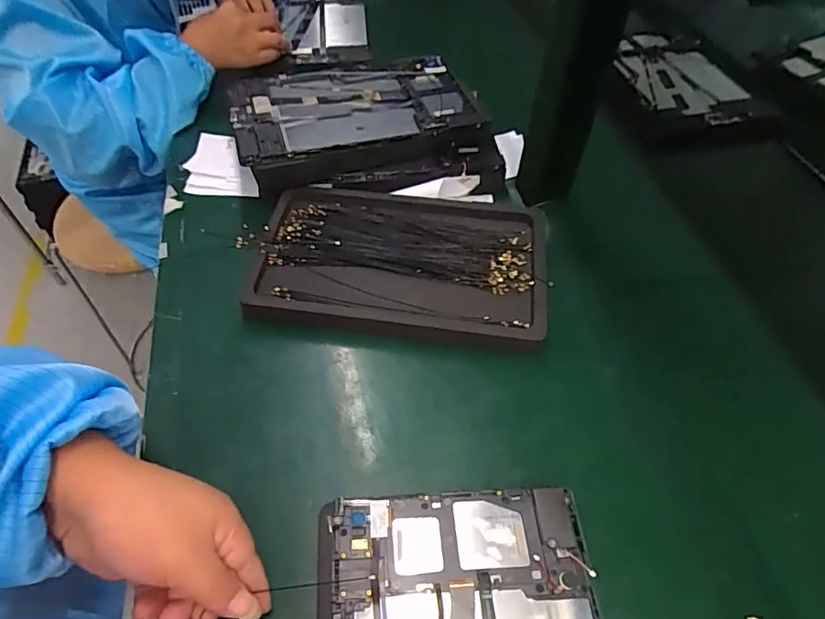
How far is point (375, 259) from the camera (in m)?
0.445
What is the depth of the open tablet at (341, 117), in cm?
53.3
